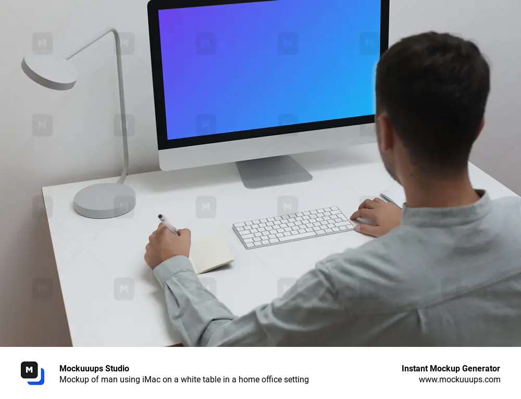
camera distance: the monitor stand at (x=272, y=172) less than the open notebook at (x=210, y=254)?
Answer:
No.
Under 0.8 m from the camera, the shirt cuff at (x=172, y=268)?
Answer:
No.
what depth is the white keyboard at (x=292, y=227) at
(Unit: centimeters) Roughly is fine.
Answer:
About 217 cm.
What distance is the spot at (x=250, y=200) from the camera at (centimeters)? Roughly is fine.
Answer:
About 231 cm.
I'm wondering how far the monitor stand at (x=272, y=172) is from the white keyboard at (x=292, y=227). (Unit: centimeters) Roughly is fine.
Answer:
About 28 cm.
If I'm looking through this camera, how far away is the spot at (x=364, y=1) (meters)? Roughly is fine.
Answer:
About 2.29 m.
